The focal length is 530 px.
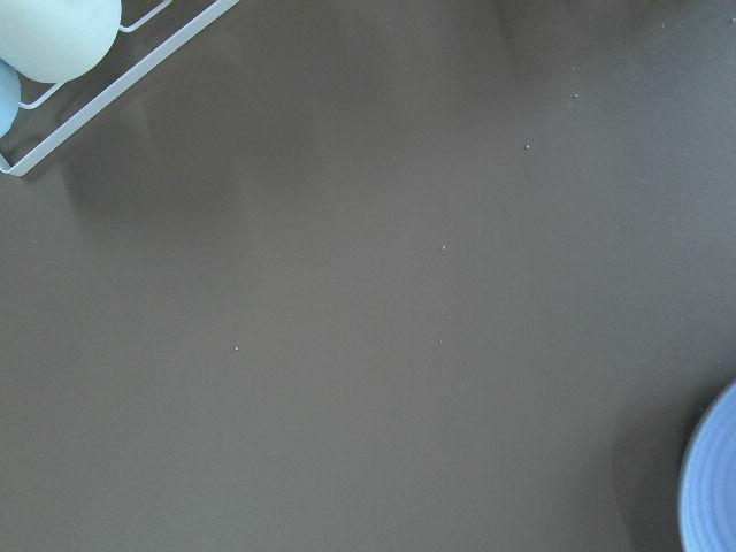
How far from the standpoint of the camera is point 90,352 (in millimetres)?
375

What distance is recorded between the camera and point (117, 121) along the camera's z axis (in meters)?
0.373

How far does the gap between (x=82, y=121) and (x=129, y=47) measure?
2.38 inches

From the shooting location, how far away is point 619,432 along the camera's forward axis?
0.365m

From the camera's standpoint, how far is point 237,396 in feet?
1.219

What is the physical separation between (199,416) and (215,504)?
0.204 ft

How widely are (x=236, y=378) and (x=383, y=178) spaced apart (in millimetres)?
172

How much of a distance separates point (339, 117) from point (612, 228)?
20.1 centimetres

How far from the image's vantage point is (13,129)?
372mm

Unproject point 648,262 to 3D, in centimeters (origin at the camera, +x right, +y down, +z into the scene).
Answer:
(19.0, -1.1, 36.3)

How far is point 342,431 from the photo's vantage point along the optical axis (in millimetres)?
370

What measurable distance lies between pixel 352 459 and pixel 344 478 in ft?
0.048

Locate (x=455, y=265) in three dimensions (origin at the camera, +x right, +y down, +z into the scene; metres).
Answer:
(0.060, -0.010, 0.367)

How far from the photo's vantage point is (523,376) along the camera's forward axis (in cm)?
36.6

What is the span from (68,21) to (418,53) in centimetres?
21.2

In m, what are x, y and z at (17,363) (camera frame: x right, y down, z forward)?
(-0.247, 0.060, 0.376)

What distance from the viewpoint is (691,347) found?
0.363 m

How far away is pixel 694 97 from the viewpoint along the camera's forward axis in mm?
362
